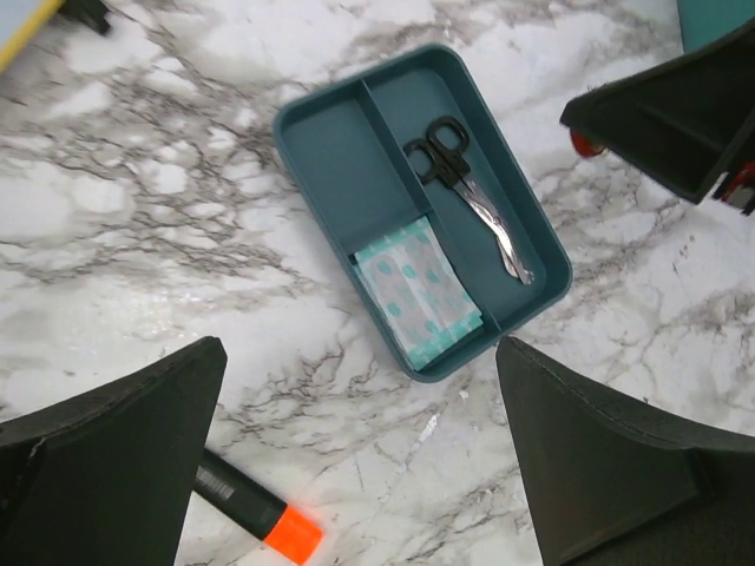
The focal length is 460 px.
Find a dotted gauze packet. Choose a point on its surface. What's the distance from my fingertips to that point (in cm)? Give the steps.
Where the fingertips would meet: at (360, 347), depth ~ 14.9 cm
Dotted gauze packet: at (419, 289), depth ~ 34.9 cm
Ahead = object depth - fingertip depth = 34.9 - 14.9 = 20.0 cm
Right of the fingertips ~ 3.5 cm
Down from the fingertips ~ -1.8 cm
Straight-line distance = sqrt(ahead**2 + right**2 + down**2) = sqrt(20.0**2 + 3.5**2 + (-1.8)**2) = 20.4 cm
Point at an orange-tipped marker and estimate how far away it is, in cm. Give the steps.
Location: (254, 513)
Edge pixels: (242, 526), (267, 490)
Apparent size = sqrt((267 - 242)**2 + (526 - 490)**2) = 44 px
Actual size ~ 2.7 cm
Depth = focal length * actual size / apparent size = 460 * 2.7 / 44 = 28.2 cm
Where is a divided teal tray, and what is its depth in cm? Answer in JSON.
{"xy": [342, 153], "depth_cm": 34.4}
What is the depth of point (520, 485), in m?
0.362
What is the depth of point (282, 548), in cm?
29.9
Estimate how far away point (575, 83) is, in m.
0.404
